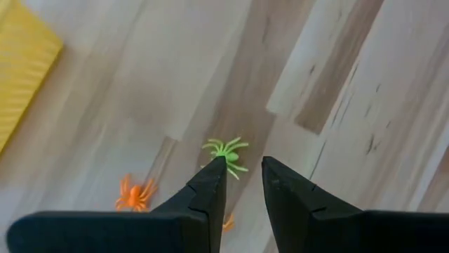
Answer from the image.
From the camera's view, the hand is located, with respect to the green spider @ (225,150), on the right.
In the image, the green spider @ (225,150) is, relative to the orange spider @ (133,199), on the right.
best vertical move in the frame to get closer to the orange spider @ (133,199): down
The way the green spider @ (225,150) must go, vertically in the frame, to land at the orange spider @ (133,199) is down.
